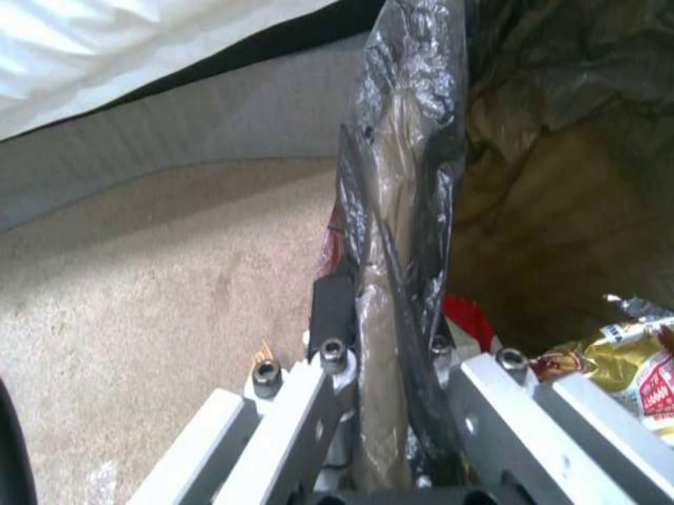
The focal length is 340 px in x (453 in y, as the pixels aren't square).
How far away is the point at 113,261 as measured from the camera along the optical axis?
2.082ft

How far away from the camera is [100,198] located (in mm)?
692

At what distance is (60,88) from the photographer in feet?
1.422

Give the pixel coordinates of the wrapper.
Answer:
(631, 369)

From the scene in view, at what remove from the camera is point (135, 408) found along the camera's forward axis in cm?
54.3

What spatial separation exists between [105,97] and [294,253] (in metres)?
0.327

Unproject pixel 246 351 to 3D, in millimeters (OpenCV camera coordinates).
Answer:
(-145, 117, 555)

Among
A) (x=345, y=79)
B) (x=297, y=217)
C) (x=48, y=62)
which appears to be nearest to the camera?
(x=48, y=62)

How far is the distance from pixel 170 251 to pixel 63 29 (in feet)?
1.017

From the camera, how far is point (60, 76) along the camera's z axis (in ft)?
1.381

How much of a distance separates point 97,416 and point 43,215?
35.8 cm

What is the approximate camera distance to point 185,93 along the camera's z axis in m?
0.581

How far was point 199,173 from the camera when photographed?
70.2 centimetres

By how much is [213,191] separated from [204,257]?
11.4 centimetres

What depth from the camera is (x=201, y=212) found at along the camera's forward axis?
2.182ft

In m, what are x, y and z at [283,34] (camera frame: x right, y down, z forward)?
(-0.075, -0.239, 0.489)

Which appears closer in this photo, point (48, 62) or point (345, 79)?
point (48, 62)

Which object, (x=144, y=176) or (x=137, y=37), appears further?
(x=144, y=176)
